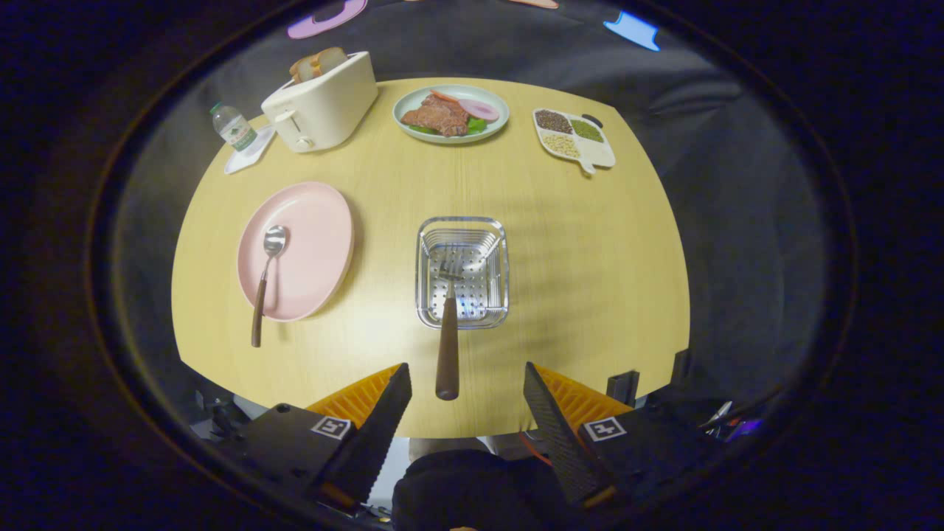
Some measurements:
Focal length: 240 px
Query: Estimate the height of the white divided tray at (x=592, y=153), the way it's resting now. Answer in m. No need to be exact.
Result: 0.02 m.
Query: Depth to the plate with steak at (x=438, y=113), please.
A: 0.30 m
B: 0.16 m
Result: A: 0.30 m
